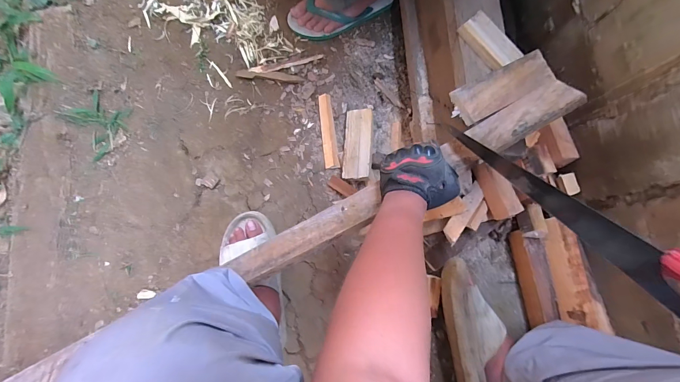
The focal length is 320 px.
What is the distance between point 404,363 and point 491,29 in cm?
56.2

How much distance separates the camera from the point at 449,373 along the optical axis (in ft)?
2.193

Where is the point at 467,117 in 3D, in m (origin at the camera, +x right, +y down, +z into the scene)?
(0.202, -0.116, 0.512)

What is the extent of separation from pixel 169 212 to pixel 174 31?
0.439 metres

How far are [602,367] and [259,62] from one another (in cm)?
86.5

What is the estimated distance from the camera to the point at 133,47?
2.642 feet

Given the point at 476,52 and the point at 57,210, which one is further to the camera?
the point at 57,210

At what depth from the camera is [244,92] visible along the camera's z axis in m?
0.787

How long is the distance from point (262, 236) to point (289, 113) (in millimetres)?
302

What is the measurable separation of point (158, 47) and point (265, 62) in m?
0.269

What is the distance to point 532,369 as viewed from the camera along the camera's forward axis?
52.7cm

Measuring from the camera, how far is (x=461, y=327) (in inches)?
22.54

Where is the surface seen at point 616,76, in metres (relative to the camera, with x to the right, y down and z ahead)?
(0.475, -0.197, 0.555)

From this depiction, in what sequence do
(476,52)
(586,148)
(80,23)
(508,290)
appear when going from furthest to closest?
(80,23) > (508,290) > (586,148) > (476,52)

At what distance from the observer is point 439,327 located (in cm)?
67.5

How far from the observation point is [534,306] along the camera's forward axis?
0.639m

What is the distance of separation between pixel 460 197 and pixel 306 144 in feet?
1.179

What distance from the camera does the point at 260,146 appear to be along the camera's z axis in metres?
0.761

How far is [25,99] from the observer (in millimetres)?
759

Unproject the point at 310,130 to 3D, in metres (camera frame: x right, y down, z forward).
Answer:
(-0.069, -0.142, 0.764)

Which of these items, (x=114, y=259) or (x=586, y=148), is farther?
(x=114, y=259)

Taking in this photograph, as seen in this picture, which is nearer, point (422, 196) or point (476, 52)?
point (422, 196)

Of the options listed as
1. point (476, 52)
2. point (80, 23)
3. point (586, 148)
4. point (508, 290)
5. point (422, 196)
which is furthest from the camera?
point (80, 23)
